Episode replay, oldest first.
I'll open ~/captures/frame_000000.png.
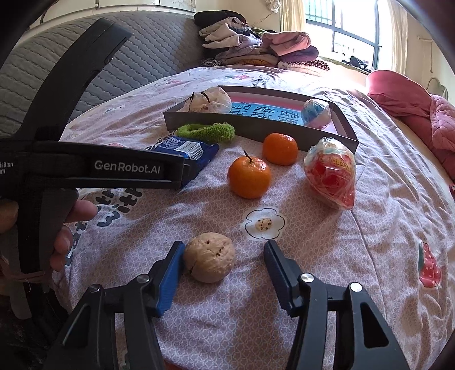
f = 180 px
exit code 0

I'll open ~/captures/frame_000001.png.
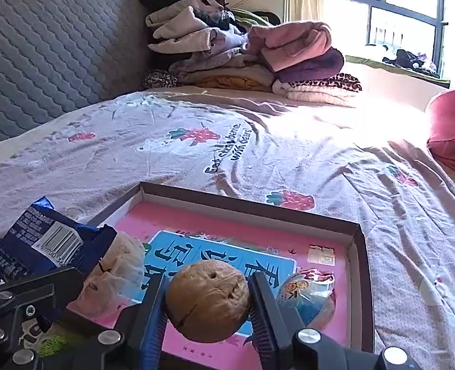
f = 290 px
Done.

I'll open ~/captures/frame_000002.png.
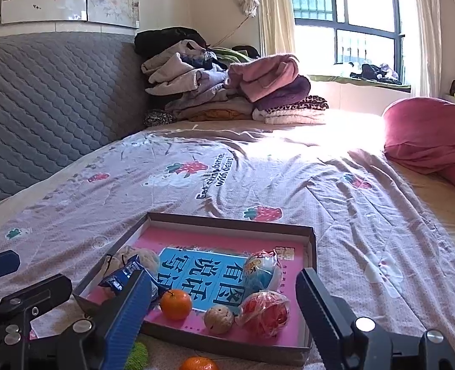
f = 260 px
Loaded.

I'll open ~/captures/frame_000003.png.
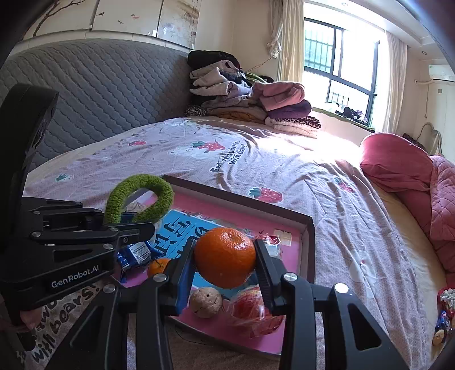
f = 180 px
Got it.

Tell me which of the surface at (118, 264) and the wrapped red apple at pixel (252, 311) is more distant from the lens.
The surface at (118, 264)

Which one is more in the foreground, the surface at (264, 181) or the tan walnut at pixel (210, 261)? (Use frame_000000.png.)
The tan walnut at pixel (210, 261)

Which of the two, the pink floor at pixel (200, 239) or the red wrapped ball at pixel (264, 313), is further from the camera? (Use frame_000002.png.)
The pink floor

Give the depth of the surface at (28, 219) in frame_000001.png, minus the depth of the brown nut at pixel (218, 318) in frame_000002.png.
-4.3 inches

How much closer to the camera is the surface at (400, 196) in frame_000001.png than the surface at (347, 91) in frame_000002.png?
80.9 inches

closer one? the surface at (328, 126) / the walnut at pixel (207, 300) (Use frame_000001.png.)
The walnut at pixel (207, 300)

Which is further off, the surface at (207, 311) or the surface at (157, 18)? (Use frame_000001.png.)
The surface at (157, 18)

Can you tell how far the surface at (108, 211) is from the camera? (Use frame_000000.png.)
Approx. 6.0 inches

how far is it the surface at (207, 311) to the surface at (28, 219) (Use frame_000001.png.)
Approx. 4.9 inches

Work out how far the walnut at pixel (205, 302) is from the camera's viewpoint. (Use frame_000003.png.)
Approx. 5.7 inches

